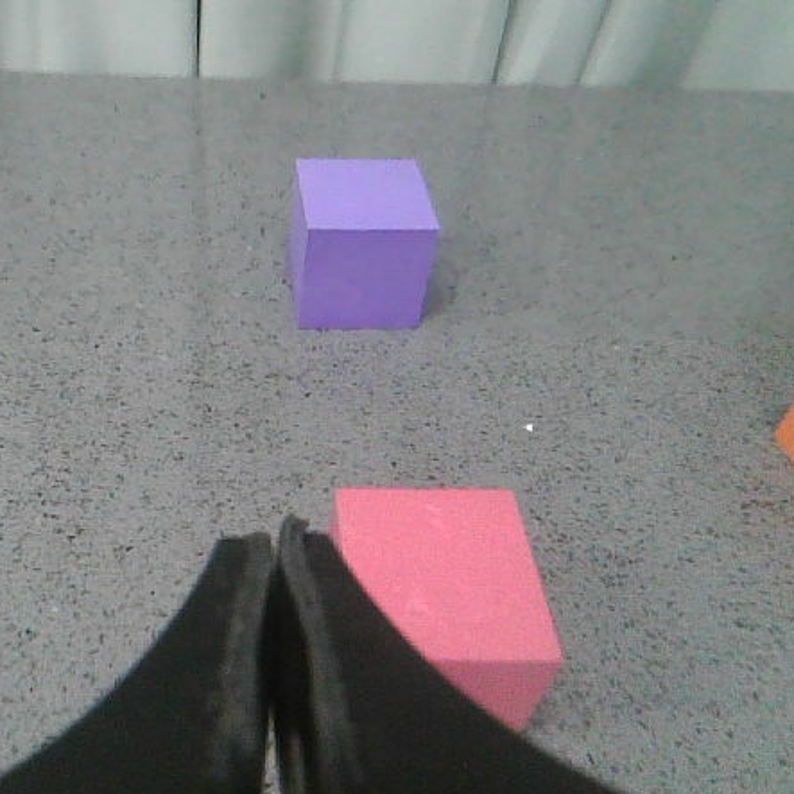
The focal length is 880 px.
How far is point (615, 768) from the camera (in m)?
0.287
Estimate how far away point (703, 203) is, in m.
0.536
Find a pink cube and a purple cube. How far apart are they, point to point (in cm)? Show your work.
Pink cube: pixel (443, 560), depth ≈ 26.8 cm
Purple cube: pixel (364, 228), depth ≈ 39.3 cm
Offset in the image plane ≈ 12.5 cm
Depth offset = 39.3 - 26.8 = 12.5 cm
Total distance = √(offset in the image plane² + depth offset²) = √(12.5² + 12.5²) = 17.7 cm
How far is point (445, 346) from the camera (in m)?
0.429
